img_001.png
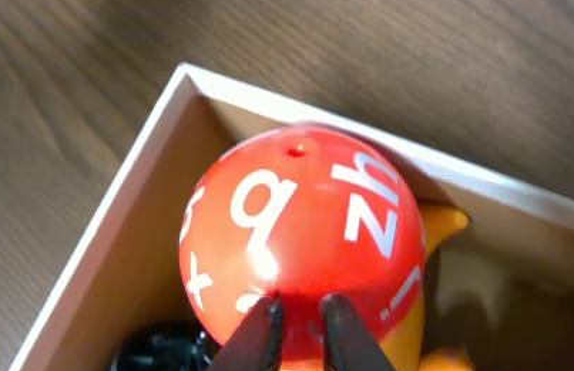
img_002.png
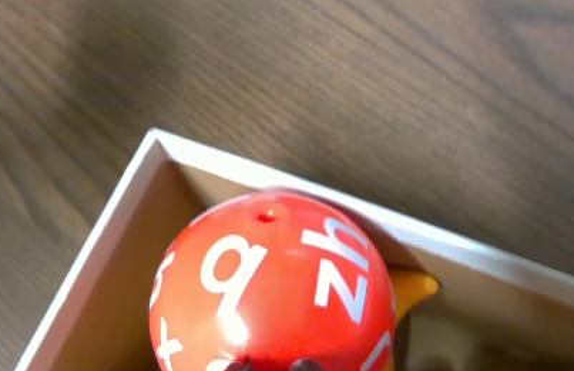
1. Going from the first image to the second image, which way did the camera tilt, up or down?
up
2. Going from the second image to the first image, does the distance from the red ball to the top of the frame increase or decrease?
decrease
